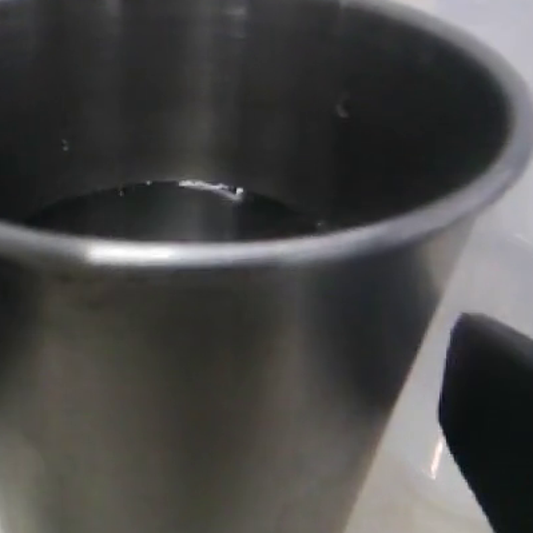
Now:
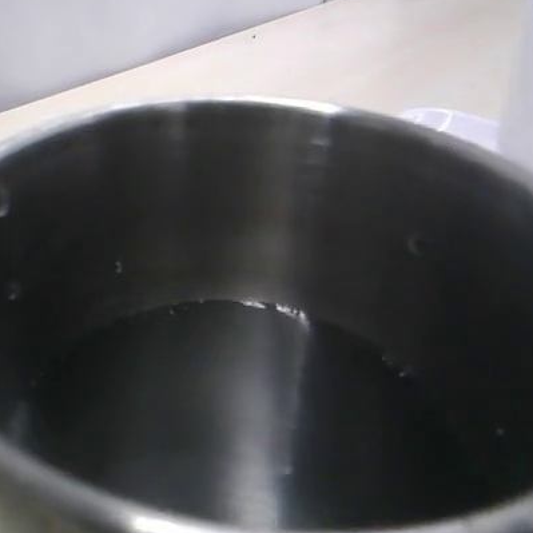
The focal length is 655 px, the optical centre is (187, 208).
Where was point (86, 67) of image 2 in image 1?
hidden
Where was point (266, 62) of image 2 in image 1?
hidden
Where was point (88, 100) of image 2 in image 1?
hidden
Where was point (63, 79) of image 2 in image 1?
hidden
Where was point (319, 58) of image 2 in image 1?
out of view
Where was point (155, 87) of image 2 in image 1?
hidden
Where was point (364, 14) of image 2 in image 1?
out of view
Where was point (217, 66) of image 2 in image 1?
hidden
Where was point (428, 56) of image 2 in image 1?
out of view
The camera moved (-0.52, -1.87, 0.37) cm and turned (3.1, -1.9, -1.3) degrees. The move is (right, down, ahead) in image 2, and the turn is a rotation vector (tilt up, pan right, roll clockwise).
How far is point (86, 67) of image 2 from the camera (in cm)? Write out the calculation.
Same point in image 1: hidden, so can't triangulate
Depth by eye: about 53.4 cm
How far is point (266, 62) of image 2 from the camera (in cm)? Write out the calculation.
Same point in image 1: hidden, so can't triangulate
Depth by eye: about 58.3 cm
